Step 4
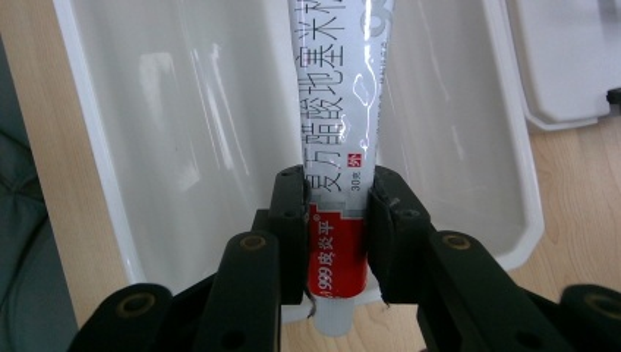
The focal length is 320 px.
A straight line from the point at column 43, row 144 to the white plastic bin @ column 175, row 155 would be 116 mm long.
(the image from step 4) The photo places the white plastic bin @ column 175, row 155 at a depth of 243 mm.
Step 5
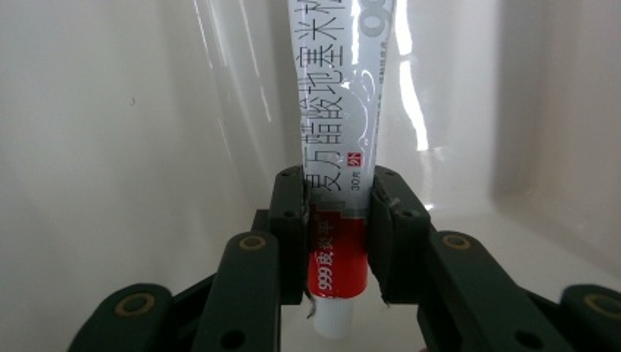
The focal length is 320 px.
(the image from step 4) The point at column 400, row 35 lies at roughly 254 mm from the camera.
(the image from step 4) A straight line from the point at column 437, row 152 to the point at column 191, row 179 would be 199 mm long.
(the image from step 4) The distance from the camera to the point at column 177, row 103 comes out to 247 mm.
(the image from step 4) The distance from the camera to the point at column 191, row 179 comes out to 251 mm.
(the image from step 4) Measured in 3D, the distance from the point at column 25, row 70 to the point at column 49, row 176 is 88 mm.
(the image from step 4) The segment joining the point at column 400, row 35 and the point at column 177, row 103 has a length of 184 mm.
